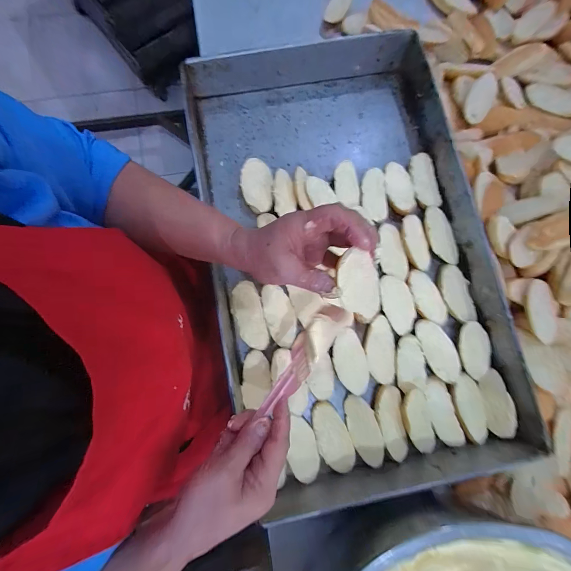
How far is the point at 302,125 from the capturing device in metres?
0.454

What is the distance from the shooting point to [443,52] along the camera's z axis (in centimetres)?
45.7

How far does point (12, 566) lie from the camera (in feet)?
0.471

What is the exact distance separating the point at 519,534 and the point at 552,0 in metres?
0.770

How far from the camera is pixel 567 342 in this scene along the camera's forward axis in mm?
372

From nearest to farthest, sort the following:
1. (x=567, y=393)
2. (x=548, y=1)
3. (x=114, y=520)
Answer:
(x=114, y=520)
(x=567, y=393)
(x=548, y=1)

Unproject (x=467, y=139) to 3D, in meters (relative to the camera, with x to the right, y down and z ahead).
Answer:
(0.289, -0.233, 0.434)

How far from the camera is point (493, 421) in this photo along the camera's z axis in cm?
37.1

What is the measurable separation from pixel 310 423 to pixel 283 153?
1.359 feet

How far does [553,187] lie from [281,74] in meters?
0.442

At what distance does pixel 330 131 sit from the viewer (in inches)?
17.84

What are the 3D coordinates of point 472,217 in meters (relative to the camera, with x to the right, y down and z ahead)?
(0.260, -0.095, 0.379)

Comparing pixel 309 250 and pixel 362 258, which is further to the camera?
pixel 309 250

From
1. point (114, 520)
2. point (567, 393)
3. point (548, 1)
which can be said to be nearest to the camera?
point (114, 520)

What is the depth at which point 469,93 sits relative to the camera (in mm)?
432

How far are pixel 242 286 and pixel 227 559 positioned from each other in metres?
0.389

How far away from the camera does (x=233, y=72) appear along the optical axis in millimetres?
415

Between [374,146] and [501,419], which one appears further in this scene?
[374,146]

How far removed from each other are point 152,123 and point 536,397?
1.292m

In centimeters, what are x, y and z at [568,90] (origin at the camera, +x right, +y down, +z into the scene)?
(45.8, -31.7, 44.3)

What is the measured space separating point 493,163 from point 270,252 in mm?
422

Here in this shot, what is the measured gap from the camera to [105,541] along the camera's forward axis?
0.610 feet

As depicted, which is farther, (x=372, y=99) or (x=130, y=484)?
(x=372, y=99)
